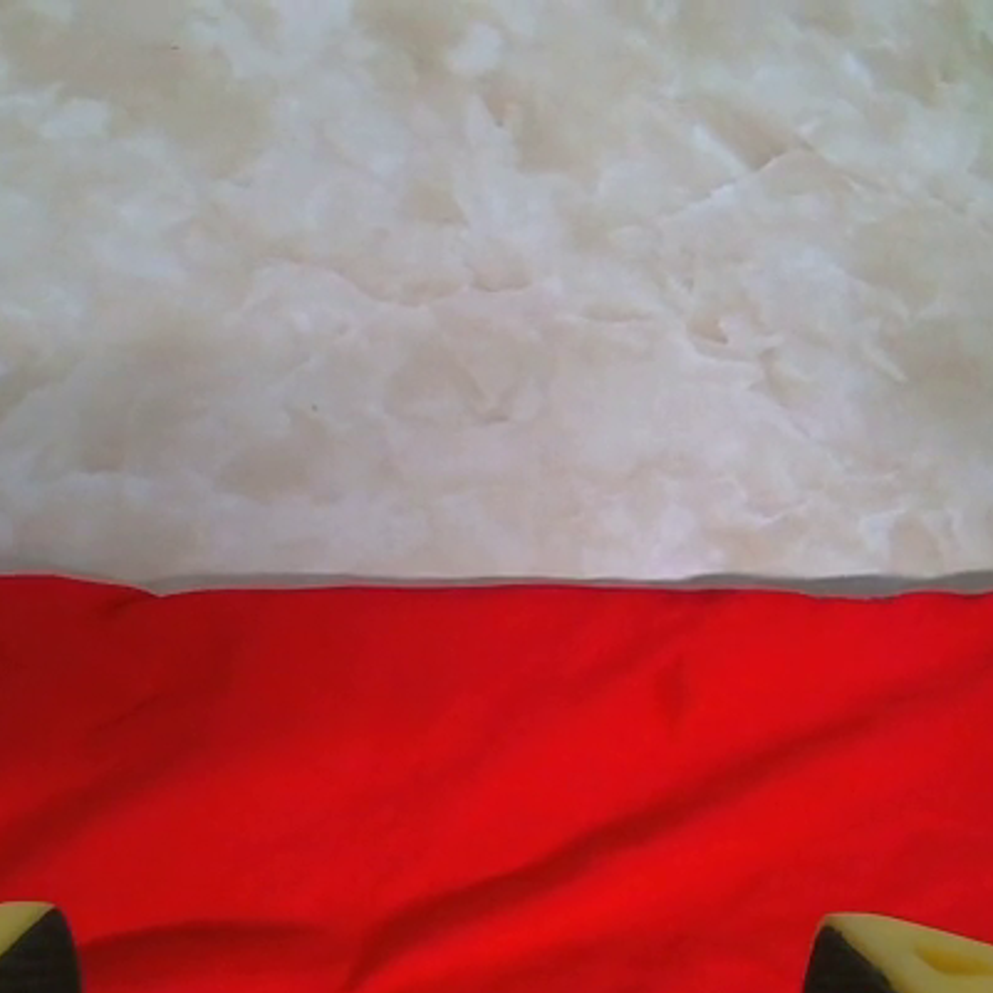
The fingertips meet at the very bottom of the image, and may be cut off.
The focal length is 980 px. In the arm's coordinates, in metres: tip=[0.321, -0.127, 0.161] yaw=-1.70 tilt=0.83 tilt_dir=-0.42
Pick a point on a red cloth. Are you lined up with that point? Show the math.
Red cloth: at (444, 885)
Going straight down, the gripper lands at: (255, 944)
Gap right in the image ~ 0.045 m
Gap up in the image ~ 0.014 m
Image right, in the arm's axes = (cos(yaw), sin(yaw)) = (cos(-1.70), sin(-1.70)) = (-0.129, -0.992)
Image up, in the arm's axes = (-sin(yaw), cos(yaw)) = (0.992, -0.129)
Move = gap right * image right + gap up * image up = 0.045 * (-0.129, -0.992) + 0.014 * (0.992, -0.129) = (0.008, -0.046) m
New position = tip + move = (0.321, -0.127) + (0.008, -0.046) = (0.329, -0.173) m
Distance to move = sqrt(0.008**2 + (-0.046)**2) = 0.047 m
Lined up (within 0.02 m)? 0.047 >= 0.02, so no
